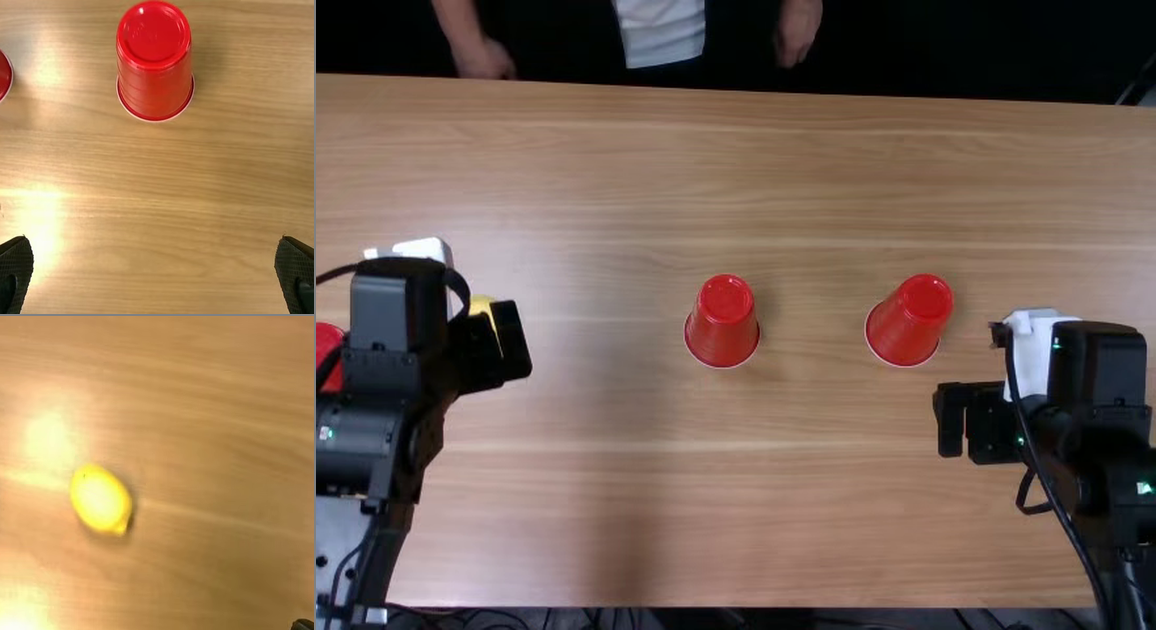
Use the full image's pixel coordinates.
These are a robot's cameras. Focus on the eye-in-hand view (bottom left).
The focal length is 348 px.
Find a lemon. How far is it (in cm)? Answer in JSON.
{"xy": [99, 501], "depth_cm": 29.6}
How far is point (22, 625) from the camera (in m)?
0.316
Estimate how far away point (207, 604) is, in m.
0.327
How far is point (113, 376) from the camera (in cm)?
36.3
